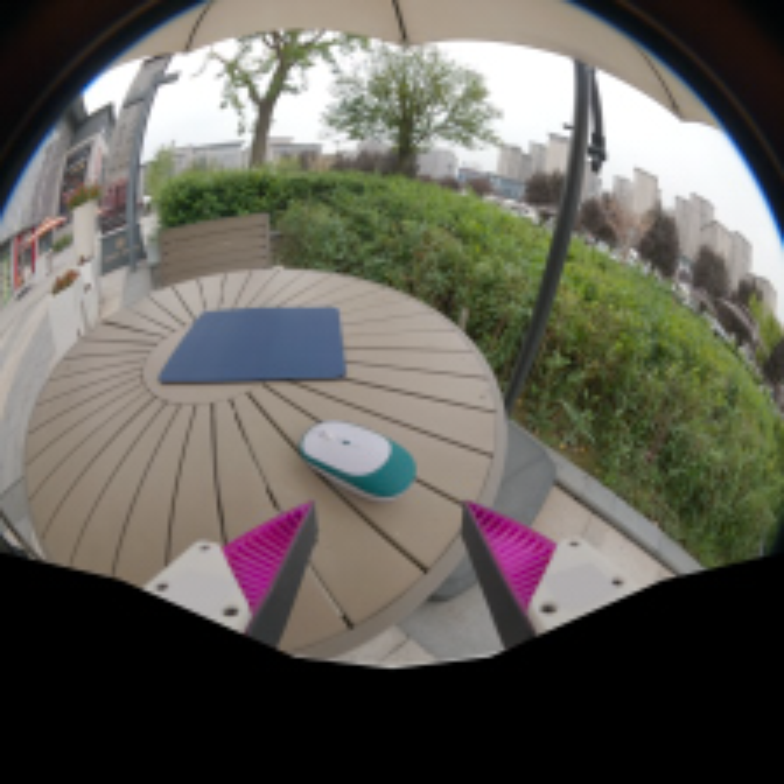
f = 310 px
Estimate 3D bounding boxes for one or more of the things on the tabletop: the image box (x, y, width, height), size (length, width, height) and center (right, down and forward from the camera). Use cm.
1. white and teal mouse: [301, 420, 115, 80], [9.7, 5.3, 2.9], [-3.1, 6.1, 25.5] cm

